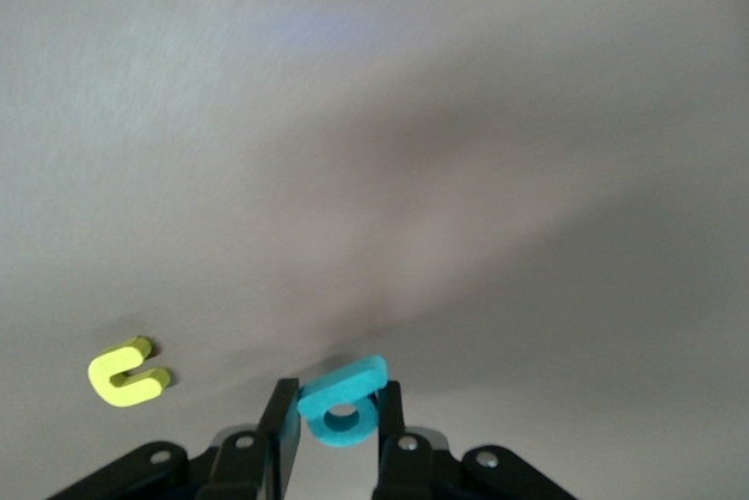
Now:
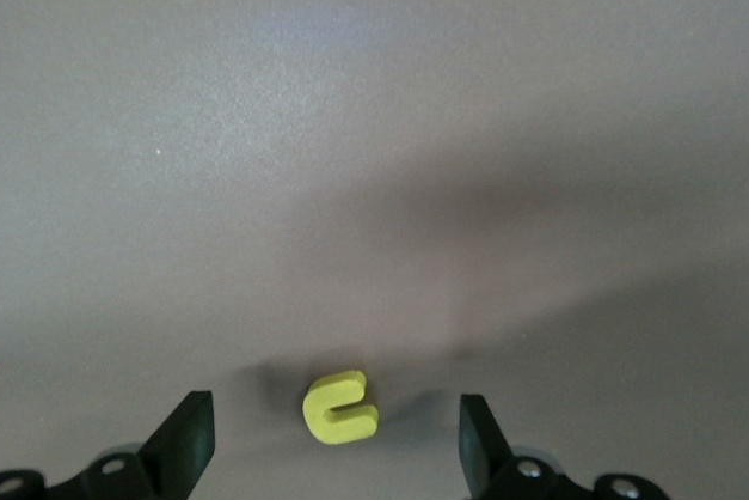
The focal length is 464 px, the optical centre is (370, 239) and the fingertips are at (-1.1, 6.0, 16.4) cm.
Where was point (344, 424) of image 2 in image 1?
[131, 387]
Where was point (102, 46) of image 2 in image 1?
out of view
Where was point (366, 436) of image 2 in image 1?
[151, 398]
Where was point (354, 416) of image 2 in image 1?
[139, 380]
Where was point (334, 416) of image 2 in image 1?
[122, 381]
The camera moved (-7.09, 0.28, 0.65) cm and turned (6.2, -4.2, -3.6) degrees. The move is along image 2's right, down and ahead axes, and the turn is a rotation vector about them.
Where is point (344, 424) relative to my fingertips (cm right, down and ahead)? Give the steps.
Match in image 1: (131, 387)
Lens distortion: small
Without the rotation = (131, 387) rotated by (-6.2, 4.2, 3.6) degrees = (154, 423)
Disparity in x = 154 - 344 = -190 px
Pixels from centre = 154 - 370 = -216 px
Depth = (focal length * move right - pixels from centre * move ahead) / disparity = (464 * (-7.09) - (-216) * 0.65) / (-190) = (-3289.76 - (-140.4)) / (-190) = -3149.36 / (-190) = 16.6 cm
Right of the camera = (x - centre x) * depth / focal length = (344 - 370) * 16.6 / 464 = -0.9 cm
Down from the camera = (y - centre y) * depth / focal length = (424 - 239) * 16.6 / 464 = 6.6 cm
Offset = (right, down, depth) - fingertips = (-0.9, 6.6, 16.6) - (-1.1, 6.0, 16.4) = (0.2, 0.6, 0.2) cm
Between the fingers? yes
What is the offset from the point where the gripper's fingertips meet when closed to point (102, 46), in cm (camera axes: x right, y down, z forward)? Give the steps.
Match in image 1: out of view, so can't triangulate
Depth: about 15.6 cm
Right of the camera: about -9.2 cm
Down from the camera: about -6.6 cm
Offset = (right, down, depth) - fingertips = (-9.2, -6.6, 15.6) - (-1.1, 6.0, 16.4) = (-8.1, -12.6, -0.8) cm
Between the fingers? no
